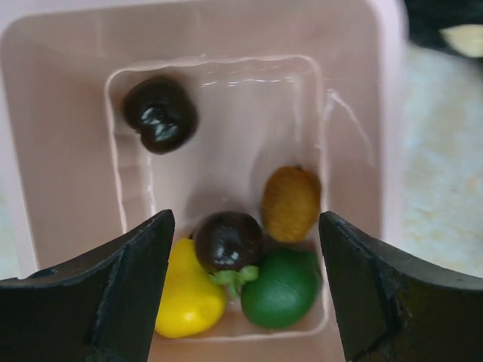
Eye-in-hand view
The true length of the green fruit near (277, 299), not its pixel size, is 8.2 cm.
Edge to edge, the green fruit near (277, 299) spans 5.5 cm.
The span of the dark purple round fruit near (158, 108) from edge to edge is 5.4 cm.
